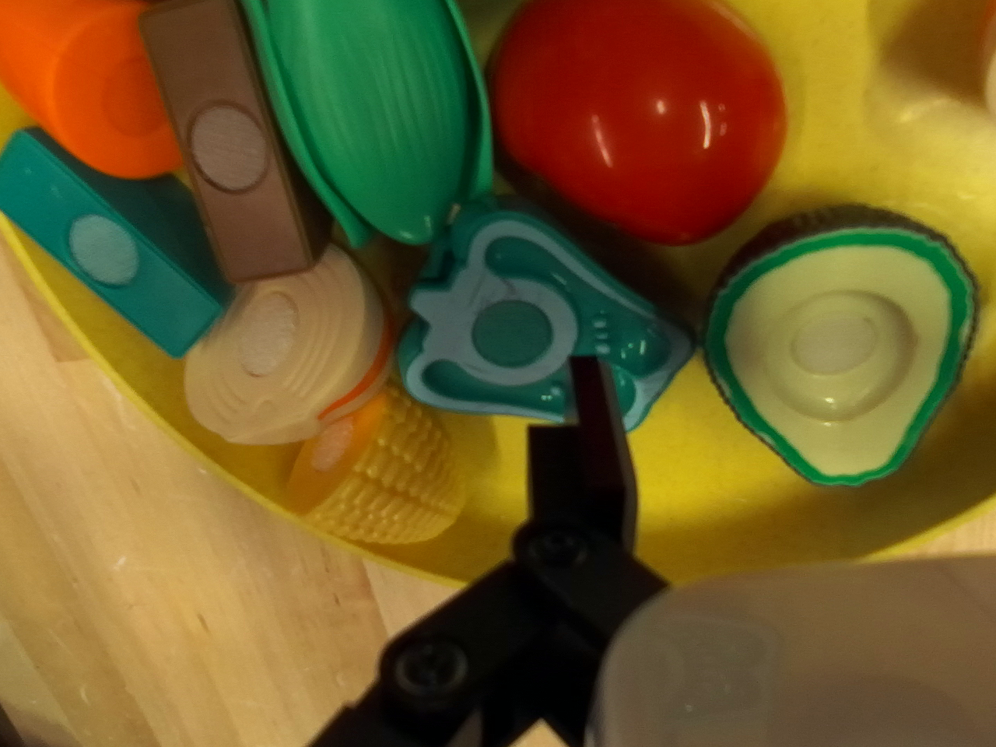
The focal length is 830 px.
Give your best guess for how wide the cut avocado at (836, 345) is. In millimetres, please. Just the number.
52
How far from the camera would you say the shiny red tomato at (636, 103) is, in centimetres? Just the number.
14.3
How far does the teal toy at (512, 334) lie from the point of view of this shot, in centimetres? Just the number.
17.0
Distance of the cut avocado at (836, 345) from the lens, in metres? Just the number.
0.161
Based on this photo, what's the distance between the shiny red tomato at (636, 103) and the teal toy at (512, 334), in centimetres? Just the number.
5.1
